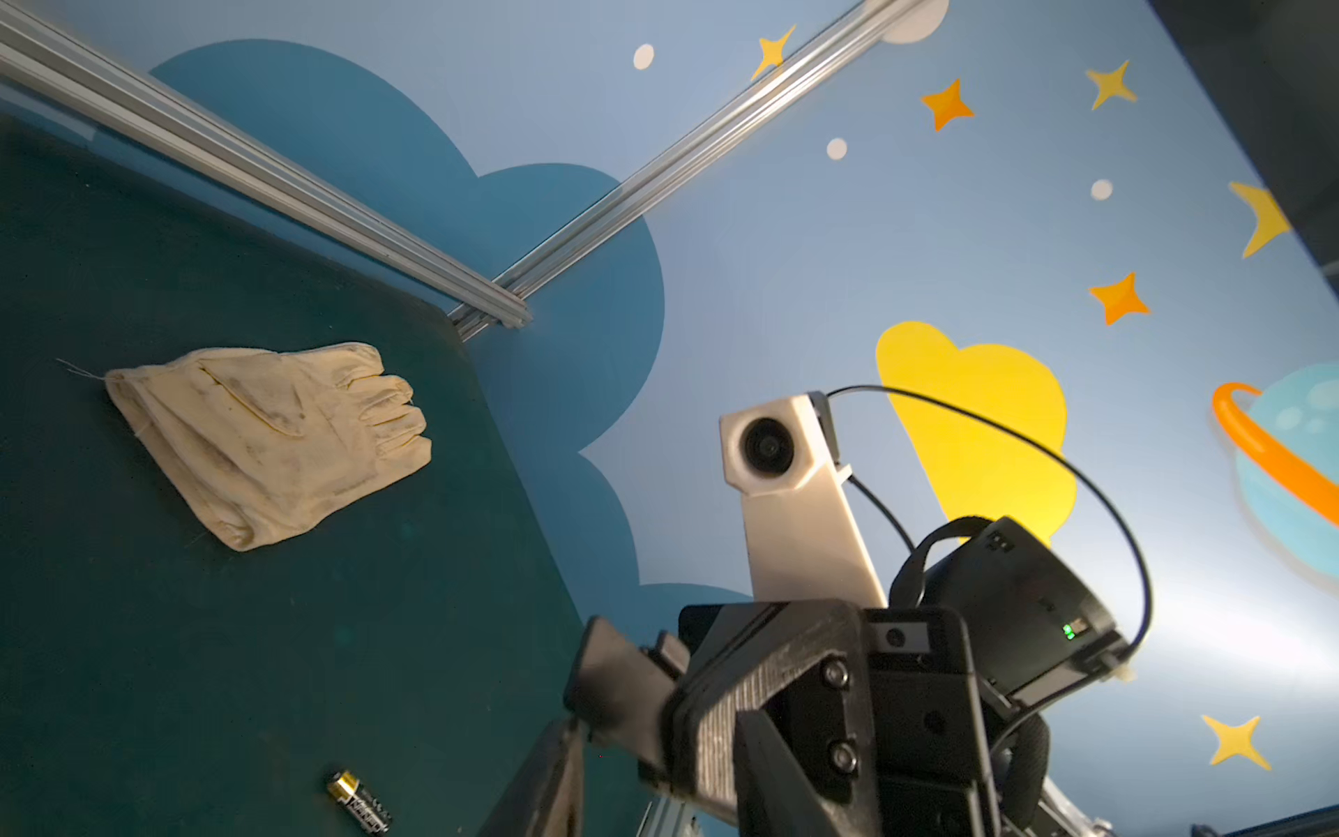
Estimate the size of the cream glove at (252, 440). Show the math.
Actual span ≈ 20.5 cm
Edge pixels: (159, 465), (409, 399)
Span in the image = √((409 - 159)² + (465 - 399)²) = 259 px
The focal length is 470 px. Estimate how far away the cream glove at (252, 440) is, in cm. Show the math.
Depth = focal length · actual span / span in the image = 470 · 20.5 / 259 = 37.2 cm
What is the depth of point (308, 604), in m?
0.329
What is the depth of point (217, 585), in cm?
28.6
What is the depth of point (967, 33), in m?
0.547
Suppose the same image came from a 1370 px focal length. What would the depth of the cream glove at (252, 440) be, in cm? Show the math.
Depth = focal length · actual span / span in the image = 1370 · 20.5 / 259 = 108.4 cm
